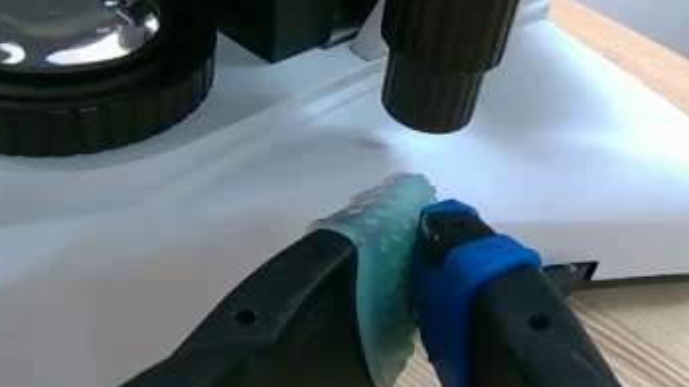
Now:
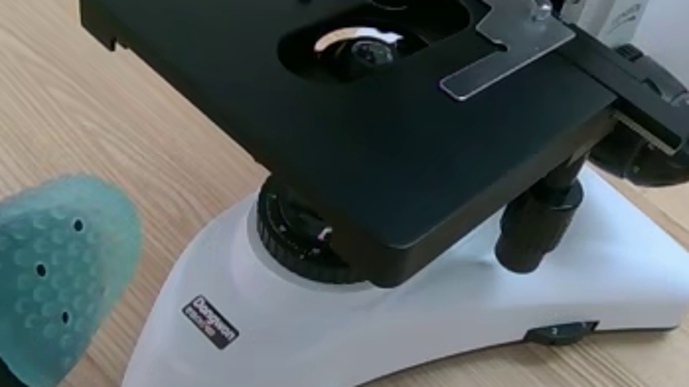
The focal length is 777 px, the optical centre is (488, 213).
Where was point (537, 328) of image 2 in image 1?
hidden
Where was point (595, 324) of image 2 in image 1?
[591, 268]
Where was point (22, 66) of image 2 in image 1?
out of view
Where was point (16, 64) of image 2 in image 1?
out of view
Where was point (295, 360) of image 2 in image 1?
out of view
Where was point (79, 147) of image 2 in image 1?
out of view
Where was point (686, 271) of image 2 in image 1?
out of view
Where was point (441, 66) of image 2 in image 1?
out of view
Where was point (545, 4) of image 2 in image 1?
out of view
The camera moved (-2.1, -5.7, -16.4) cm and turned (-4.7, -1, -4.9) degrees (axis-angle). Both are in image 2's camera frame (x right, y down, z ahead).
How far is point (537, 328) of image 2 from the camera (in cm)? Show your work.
Same point in image 1: hidden, so can't triangulate
Depth by eye ~ 38.7 cm
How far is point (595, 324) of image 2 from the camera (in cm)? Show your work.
Same point in image 1: (591, 268)
Lens distortion: small
Without the rotation = (591, 268) rotated by (4.7, 1, 4.9) degrees = (602, 213)
Parallax in y = 213 - 324 = -111 px
Pixels from centre = 213 - 213 = 0 px
Depth = (focal length * move down - pixels from centre * move ahead) / parallax = (777 * (-5.7) - 0 * (-16.4)) / (-111) = (-4428.9 - 0) / (-111) = -4428.9 / (-111) = 39.9 cm
